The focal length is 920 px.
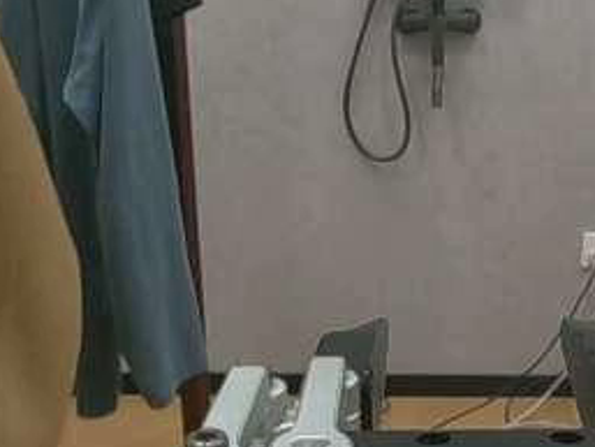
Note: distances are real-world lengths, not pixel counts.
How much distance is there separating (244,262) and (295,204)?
0.645ft

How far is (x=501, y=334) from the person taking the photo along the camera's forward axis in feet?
7.375

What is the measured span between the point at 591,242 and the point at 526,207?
17.8 cm

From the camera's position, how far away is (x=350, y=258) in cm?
225.1

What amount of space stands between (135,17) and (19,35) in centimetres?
12.7

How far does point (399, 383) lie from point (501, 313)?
1.026 ft

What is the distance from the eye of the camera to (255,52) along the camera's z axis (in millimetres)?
2142

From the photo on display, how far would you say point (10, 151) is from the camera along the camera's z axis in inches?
28.90

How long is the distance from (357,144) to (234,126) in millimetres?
294

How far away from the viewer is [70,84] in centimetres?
100.3

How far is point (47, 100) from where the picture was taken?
1051 mm

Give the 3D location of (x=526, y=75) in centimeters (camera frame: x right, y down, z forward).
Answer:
(53.2, -34.3, 205.7)

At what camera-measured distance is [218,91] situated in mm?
2183

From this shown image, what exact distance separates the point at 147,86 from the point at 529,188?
4.363 ft

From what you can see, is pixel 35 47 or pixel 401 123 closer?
pixel 35 47

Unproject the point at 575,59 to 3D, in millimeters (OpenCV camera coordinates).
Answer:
(641, -378, 2028)

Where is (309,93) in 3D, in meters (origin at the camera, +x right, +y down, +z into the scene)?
(0.030, -0.305, 2.150)

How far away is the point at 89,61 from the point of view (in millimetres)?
1011

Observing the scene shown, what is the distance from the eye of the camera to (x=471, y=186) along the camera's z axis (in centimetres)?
215.2
